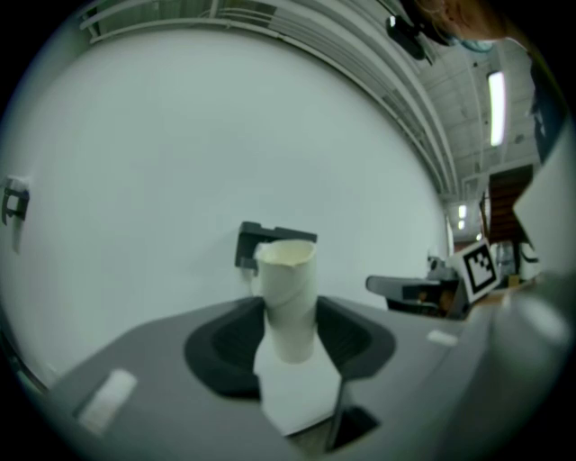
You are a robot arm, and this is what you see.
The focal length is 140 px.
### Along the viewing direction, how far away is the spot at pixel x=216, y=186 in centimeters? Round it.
Depth: 31 cm.

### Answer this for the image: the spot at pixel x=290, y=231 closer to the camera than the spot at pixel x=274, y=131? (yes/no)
yes

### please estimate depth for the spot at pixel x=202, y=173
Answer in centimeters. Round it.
The camera is 29 cm from the spot at pixel x=202, y=173.

